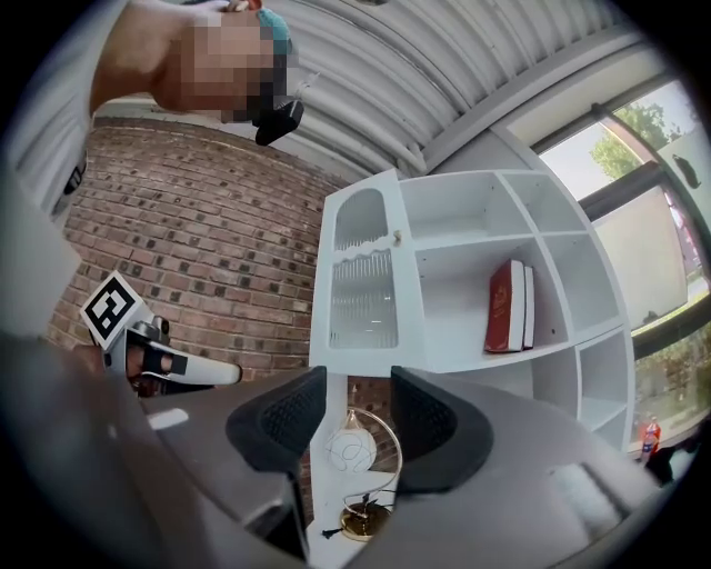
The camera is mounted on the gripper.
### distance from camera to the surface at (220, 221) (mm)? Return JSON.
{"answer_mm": 609}

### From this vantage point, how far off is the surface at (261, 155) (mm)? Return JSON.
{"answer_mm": 850}

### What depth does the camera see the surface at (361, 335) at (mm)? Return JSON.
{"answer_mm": 402}

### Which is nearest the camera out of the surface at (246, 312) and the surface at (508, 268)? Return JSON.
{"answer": "surface at (508, 268)"}

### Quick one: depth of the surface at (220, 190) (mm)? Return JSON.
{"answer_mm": 640}

